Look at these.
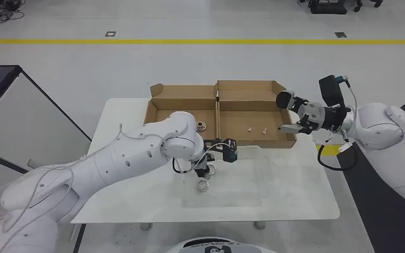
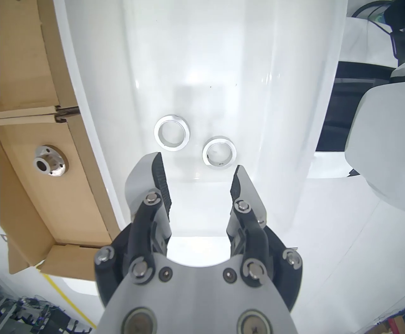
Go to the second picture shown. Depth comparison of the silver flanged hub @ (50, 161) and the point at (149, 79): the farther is the silver flanged hub @ (50, 161).
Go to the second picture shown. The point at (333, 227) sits 48.1 in from the camera.
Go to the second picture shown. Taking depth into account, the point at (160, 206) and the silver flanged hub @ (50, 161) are 10.1 in apart.
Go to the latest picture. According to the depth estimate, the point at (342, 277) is 62.1 in from the camera.
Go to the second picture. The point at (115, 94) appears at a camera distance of 7.8 in.
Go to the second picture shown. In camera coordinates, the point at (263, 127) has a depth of 8.2 in.
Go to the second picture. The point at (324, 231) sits 48.8 in from the camera.
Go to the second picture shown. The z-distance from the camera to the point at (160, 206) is 3.4 in.
